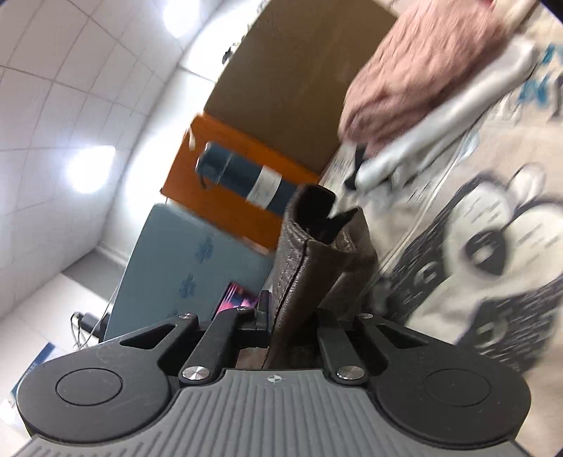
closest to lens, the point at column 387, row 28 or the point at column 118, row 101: The point at column 387, row 28
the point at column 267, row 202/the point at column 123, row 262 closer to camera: The point at column 267, row 202
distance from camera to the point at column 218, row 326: 0.08 meters
